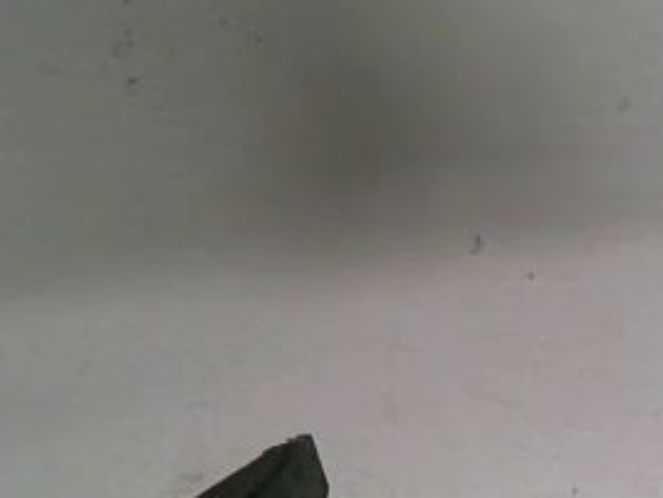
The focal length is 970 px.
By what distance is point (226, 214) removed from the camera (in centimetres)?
21.8

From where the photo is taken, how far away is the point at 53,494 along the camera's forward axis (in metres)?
0.22

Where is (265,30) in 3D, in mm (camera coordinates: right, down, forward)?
(-13, -46, 214)

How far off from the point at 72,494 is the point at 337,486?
0.06 metres

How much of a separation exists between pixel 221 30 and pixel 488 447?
0.11 meters

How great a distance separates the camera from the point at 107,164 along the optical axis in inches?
8.57

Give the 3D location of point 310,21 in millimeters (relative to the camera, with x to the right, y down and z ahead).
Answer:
(-4, -48, 213)

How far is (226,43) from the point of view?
214 mm

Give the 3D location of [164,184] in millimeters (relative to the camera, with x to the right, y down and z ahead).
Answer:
(-35, -13, 218)

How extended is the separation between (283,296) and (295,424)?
0.096ft

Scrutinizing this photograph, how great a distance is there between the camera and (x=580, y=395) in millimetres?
218

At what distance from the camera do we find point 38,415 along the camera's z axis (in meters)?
0.22

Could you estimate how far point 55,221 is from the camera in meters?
0.22

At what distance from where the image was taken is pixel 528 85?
0.21 m

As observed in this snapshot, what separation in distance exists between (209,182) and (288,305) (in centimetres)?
3.2

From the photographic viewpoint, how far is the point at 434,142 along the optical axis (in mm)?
215

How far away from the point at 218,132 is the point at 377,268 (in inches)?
1.75

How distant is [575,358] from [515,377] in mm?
15
